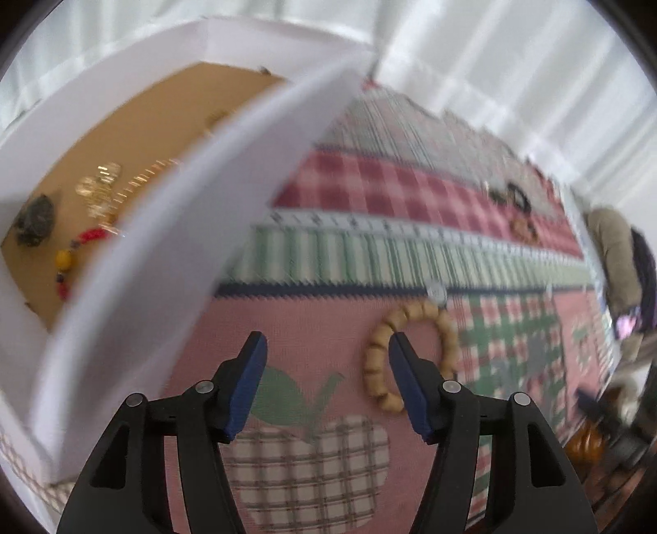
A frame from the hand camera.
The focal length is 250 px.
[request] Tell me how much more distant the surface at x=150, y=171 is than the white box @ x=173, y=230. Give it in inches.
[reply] 4.1
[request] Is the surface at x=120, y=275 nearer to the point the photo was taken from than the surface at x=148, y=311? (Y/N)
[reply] Y
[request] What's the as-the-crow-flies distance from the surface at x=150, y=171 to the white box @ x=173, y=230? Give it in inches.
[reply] 6.7
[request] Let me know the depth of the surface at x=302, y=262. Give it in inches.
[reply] 7.5
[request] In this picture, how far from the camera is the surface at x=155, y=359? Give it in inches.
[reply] 4.1
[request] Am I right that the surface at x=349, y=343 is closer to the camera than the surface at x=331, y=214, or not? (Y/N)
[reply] Y
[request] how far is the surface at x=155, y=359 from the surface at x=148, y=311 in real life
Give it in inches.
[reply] 1.5
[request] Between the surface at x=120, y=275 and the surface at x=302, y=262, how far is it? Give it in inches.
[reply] 5.4
